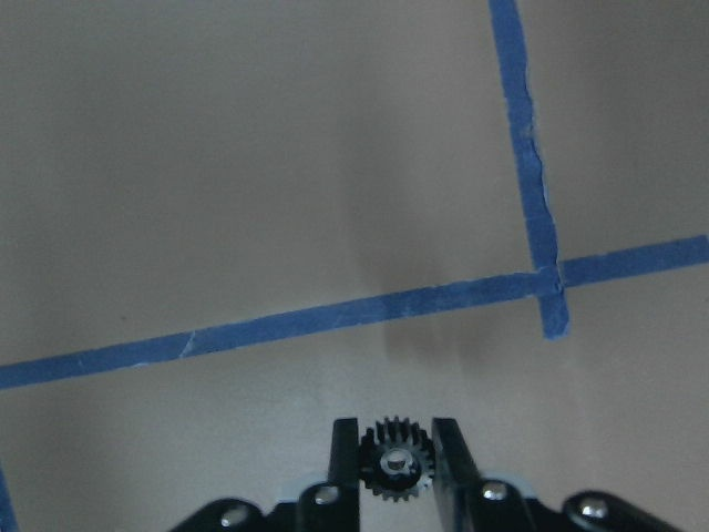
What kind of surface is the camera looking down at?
A plain, flat greyish-beige surface

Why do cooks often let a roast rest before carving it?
Resting helps the meat hold on to its juices, so less runs out when it is cut.

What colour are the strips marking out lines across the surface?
Blue

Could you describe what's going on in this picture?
A gripper at the bottom of the view is holding a small dark toothed gear between its two black fingers. Beneath it is a plain, flat surface marked with strips of tape, two of which cross towards the right. The lighting is rather dim, and the surface is otherwise mostly bare.

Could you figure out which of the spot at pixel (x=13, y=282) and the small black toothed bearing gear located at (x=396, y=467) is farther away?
Comparing how far the spot at pixel (x=13, y=282) and the small black toothed bearing gear located at (x=396, y=467) are from the camera, the farther is the spot at pixel (x=13, y=282).

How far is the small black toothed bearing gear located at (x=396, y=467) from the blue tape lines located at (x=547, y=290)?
The real-world distance between the small black toothed bearing gear located at (x=396, y=467) and the blue tape lines located at (x=547, y=290) is approximately 8.8 cm.

